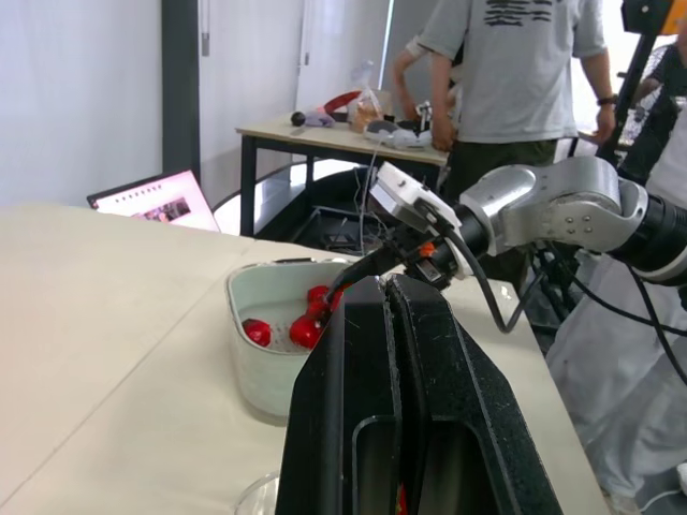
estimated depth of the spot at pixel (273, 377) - 30.5 cm
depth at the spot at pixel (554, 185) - 32.3 cm
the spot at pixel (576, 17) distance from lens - 106.4 cm
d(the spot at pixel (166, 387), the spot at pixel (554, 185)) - 35.5 cm
